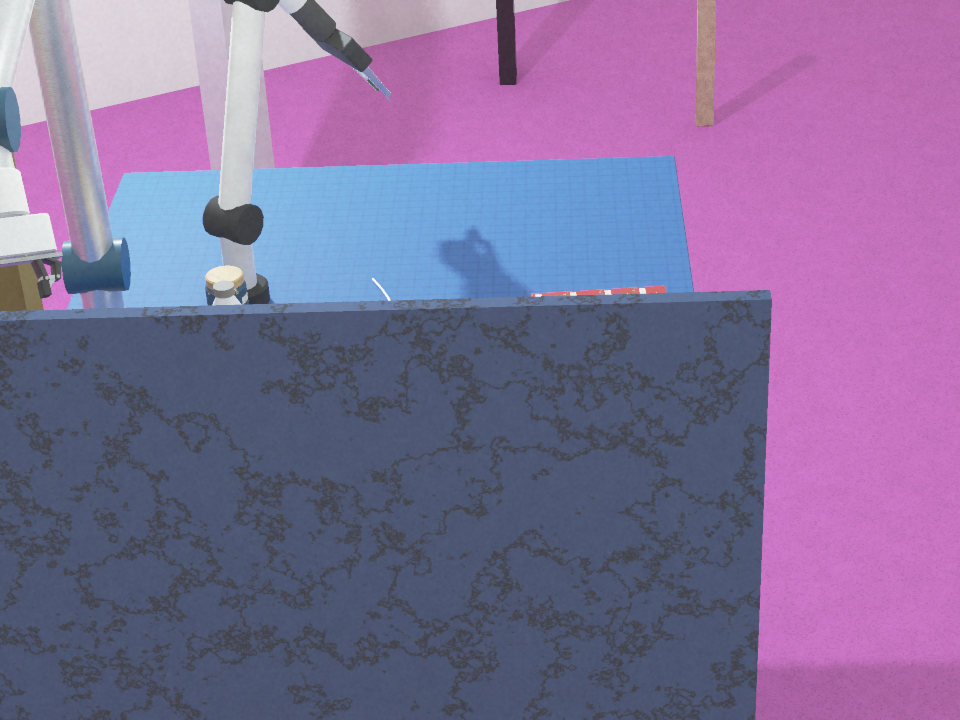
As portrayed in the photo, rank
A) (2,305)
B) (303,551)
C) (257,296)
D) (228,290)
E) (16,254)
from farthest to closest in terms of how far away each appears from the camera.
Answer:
(2,305)
(257,296)
(228,290)
(16,254)
(303,551)

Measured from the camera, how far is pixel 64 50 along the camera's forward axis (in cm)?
263.3

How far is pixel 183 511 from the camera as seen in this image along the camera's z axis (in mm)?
2116

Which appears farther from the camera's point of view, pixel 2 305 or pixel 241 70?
pixel 2 305

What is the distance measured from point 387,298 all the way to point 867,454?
1.60 m

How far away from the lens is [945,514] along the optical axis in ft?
13.12

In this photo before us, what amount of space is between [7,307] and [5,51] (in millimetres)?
1578

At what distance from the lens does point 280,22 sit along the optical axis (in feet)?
20.28

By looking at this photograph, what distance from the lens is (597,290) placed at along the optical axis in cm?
288.4

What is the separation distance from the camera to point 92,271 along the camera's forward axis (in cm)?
282.5

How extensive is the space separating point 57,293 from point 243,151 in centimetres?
225.6

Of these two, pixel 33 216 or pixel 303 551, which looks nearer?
pixel 303 551

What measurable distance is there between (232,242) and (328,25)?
0.41 metres

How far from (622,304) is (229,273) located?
3.425ft

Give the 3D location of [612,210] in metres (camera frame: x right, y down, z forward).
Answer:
(0.227, -0.256, 3.231)

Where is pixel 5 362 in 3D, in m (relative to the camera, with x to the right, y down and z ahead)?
(-0.507, 0.003, 2.018)

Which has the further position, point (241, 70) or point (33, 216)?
point (241, 70)

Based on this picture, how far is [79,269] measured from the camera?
2.82 meters

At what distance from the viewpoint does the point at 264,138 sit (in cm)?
482.1

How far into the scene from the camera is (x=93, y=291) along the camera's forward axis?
2.85m

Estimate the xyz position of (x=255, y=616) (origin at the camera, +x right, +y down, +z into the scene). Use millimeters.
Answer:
(-261, 298, 2193)

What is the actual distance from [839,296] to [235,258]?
7.412ft

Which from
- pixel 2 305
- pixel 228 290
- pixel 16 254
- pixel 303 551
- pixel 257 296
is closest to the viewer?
pixel 303 551
